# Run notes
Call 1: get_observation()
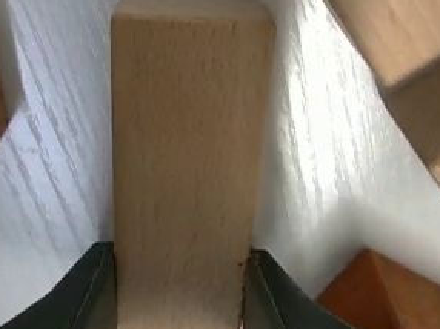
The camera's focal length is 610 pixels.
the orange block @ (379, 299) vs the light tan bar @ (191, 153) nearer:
The light tan bar
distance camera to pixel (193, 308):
13cm
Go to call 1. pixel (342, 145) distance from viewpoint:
14cm
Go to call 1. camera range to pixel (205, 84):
11cm
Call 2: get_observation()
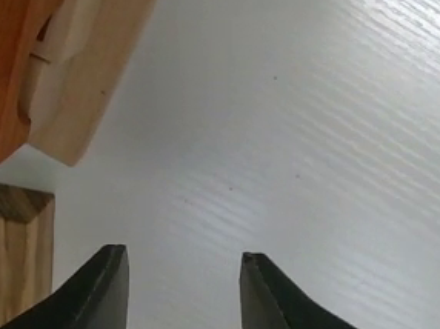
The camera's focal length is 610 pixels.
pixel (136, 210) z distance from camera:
26cm
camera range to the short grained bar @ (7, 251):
24cm
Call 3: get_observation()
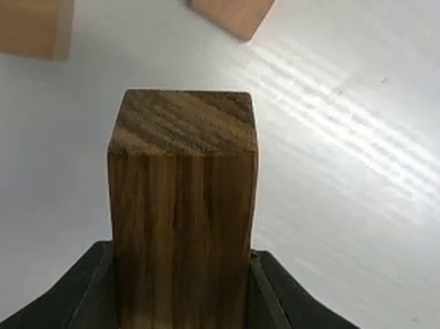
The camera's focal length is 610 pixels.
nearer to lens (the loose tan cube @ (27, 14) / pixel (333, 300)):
The loose tan cube @ (27, 14)
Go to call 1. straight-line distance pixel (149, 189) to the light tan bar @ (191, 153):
1cm
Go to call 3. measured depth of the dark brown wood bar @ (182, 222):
12cm
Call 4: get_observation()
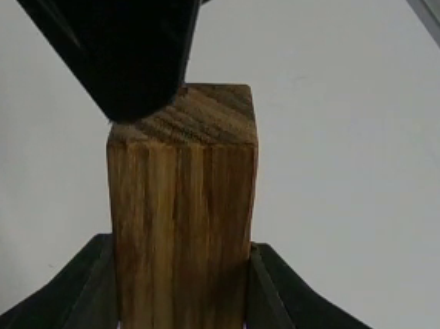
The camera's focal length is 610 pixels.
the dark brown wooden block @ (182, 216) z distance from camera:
12cm
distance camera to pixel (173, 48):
9cm
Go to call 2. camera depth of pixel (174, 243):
26cm
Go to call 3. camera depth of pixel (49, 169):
27cm
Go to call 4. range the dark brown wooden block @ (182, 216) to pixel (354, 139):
41cm
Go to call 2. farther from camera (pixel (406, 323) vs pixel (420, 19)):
Pixel (406, 323)
